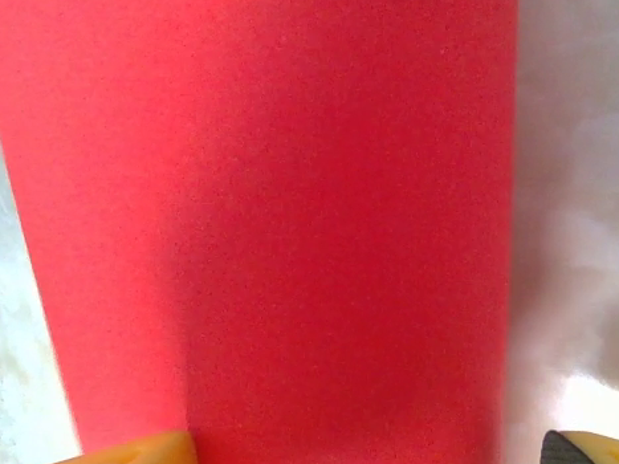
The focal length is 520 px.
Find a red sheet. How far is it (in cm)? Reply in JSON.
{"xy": [257, 127], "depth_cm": 8.2}
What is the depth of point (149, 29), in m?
0.080
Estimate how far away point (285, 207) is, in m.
0.084
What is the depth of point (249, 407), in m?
0.094
